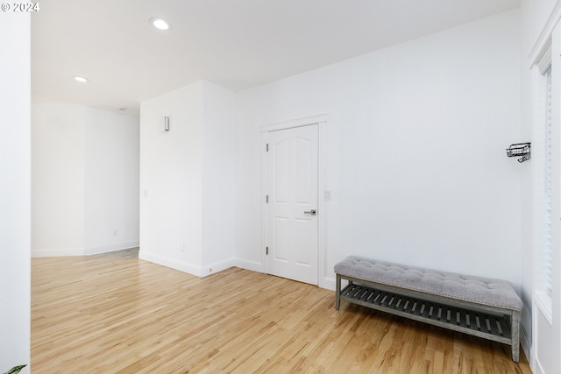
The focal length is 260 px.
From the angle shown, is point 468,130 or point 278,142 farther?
point 278,142

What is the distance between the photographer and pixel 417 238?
261 cm

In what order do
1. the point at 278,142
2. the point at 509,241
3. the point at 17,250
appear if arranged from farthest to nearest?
the point at 278,142
the point at 509,241
the point at 17,250

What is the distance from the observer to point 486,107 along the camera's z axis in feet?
7.54

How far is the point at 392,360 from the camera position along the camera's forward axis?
1.88 meters

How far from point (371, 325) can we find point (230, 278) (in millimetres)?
1957

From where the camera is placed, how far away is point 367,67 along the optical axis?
2.94 meters

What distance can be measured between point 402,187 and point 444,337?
1.37 m

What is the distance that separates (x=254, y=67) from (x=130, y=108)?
303cm

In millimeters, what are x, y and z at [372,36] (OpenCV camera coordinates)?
(934, -1523, 2604)

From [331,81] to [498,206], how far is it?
7.10 ft

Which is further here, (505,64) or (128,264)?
(128,264)

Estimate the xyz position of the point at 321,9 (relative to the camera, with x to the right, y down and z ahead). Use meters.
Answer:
(0.35, -1.52, 2.21)

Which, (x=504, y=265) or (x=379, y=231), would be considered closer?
(x=504, y=265)

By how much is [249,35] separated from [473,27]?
210 centimetres

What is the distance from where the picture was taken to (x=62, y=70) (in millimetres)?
3334

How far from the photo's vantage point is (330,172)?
3.19m

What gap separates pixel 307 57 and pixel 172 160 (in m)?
2.54

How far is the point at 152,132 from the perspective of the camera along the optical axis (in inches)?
173

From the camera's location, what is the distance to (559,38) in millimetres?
1393

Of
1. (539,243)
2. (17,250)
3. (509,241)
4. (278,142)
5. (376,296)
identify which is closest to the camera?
(17,250)

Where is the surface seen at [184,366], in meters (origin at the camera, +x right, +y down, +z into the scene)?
(-0.68, 1.27, 1.82)

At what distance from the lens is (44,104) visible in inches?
184
